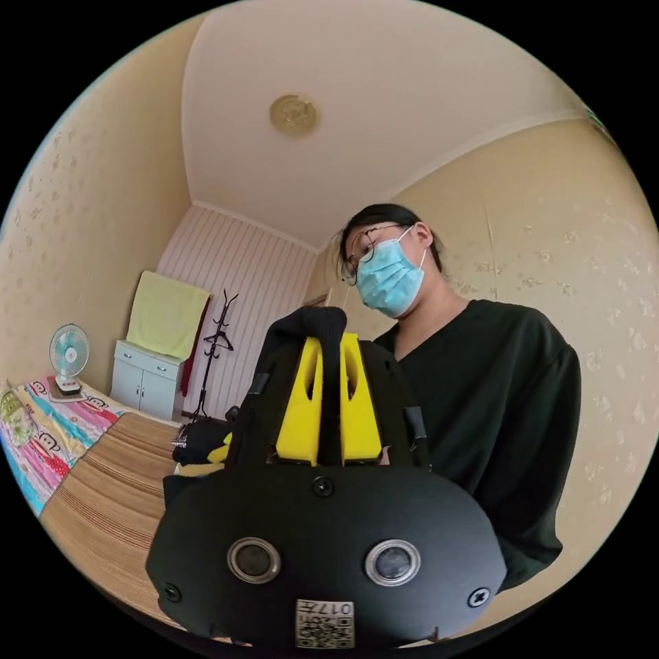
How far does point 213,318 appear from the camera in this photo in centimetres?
200.9

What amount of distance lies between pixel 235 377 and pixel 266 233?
1.94m

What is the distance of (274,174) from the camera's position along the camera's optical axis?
149.6 centimetres

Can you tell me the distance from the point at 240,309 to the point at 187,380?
105.9cm

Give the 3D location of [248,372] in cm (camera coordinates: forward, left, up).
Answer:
(222.4, 105.8, -45.6)

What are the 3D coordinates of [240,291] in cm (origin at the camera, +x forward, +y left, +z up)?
(218.0, 114.7, 54.0)

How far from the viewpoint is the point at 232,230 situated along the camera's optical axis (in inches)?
82.93

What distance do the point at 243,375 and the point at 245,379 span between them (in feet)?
0.19

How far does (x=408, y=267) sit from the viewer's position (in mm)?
300

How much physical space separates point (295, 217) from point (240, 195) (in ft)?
2.43

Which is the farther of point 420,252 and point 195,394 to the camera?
point 195,394

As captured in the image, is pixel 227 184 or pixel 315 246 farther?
pixel 315 246

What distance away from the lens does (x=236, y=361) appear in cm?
214.5

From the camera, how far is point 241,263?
2.18m

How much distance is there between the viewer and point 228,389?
2.07 m

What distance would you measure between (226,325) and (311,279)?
1312 mm

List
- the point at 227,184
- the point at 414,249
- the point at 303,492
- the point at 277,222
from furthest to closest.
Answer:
the point at 277,222 > the point at 227,184 > the point at 414,249 > the point at 303,492

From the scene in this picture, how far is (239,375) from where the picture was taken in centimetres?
216.1

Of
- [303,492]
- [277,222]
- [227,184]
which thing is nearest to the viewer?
[303,492]

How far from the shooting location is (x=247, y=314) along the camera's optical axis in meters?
2.23

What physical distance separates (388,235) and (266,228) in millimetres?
2620

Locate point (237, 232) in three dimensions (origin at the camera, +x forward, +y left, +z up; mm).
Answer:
(2145, 1261, 1351)
